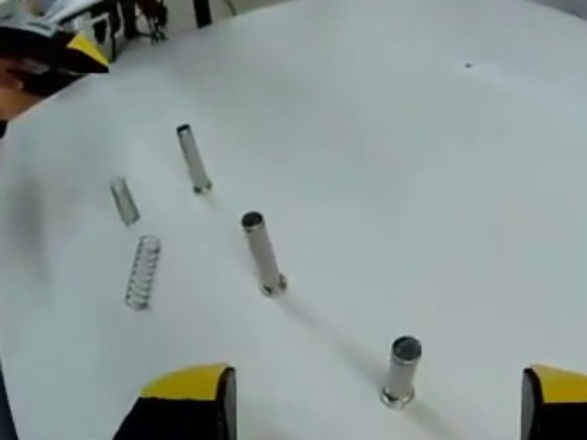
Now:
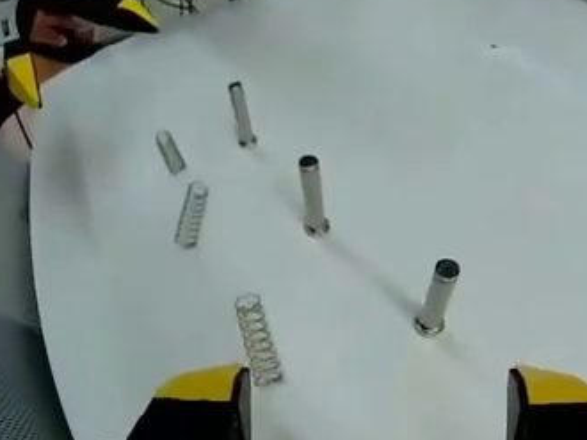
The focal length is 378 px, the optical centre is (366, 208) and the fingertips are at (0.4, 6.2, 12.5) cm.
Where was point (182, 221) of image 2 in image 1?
[133, 280]
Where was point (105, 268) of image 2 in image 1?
[63, 325]
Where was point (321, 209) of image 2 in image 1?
[273, 268]
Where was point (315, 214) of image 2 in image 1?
[268, 274]
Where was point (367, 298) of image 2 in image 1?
[329, 364]
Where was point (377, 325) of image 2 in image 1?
[342, 393]
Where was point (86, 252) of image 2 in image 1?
[45, 304]
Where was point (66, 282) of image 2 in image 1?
[26, 340]
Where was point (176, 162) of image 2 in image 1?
[130, 213]
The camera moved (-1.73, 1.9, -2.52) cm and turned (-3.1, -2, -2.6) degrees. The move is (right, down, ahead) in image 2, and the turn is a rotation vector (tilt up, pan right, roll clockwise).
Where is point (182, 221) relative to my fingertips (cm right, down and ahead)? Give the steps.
In image 1: (133, 280)
Lens distortion: too large to triangulate
Depth ≈ 24.3 cm
Right of the camera ≈ -12.9 cm
Down from the camera ≈ 0.9 cm
Offset = (right, down, depth) − fingertips = (-12.9, 0.9, 24.3) − (0.4, 6.2, 12.5) = (-13.3, -5.3, 11.8) cm
Between the fingers? no
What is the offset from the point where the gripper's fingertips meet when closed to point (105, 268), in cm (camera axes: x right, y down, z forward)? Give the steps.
In image 1: (63, 325)
Lens distortion: too large to triangulate
Depth ≈ 22.0 cm
Right of the camera ≈ -18.6 cm
Down from the camera ≈ 4.2 cm
Offset = (right, down, depth) − fingertips = (-18.6, 4.2, 22.0) − (0.4, 6.2, 12.5) = (-19.0, -2.0, 9.5) cm
Between the fingers? no
